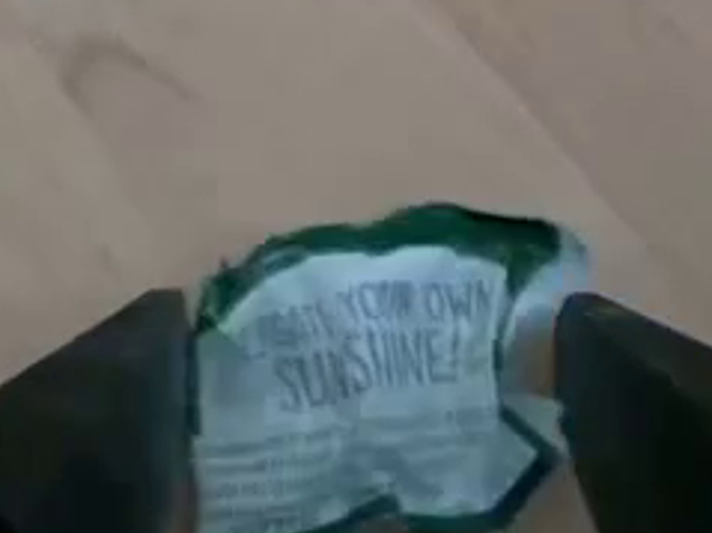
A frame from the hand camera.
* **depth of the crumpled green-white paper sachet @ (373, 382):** 9.1 cm
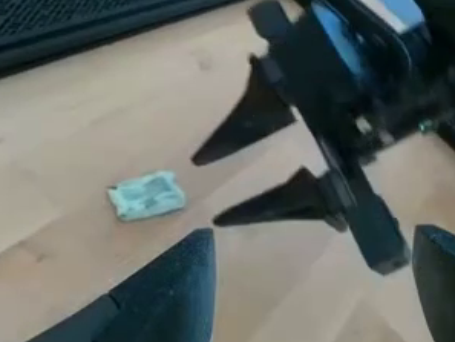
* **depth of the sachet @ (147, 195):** 35.8 cm
